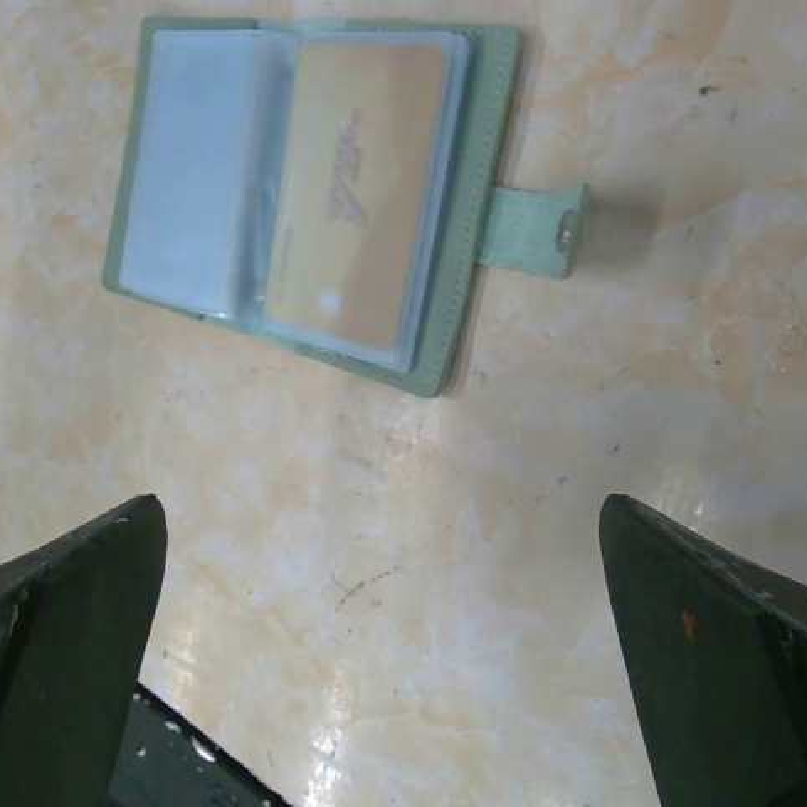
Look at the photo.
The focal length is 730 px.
The estimate for the length of the card at (369, 88) is 8.8 cm.
The image puts the card at (369, 88) at a depth of 21.2 cm.
